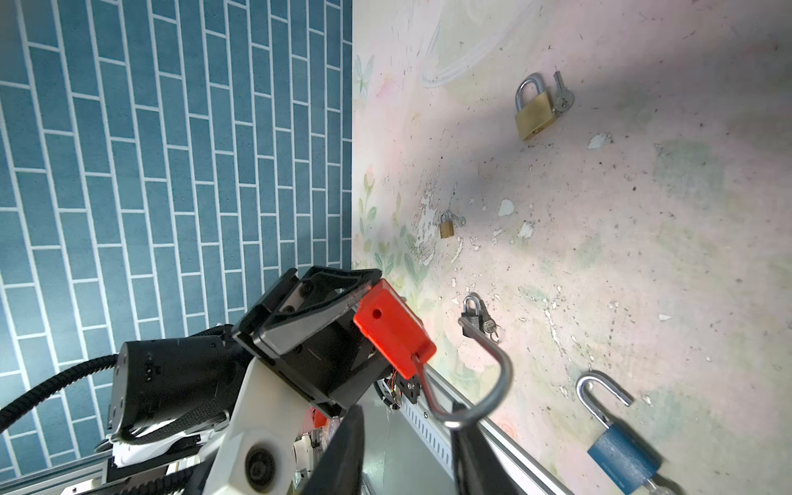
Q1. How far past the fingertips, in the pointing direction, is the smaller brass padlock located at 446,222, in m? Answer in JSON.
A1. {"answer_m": 0.307}

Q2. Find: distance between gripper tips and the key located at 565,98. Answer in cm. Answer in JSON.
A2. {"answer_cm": 28.5}

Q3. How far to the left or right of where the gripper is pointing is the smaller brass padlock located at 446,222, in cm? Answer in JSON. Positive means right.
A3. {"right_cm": 6.6}

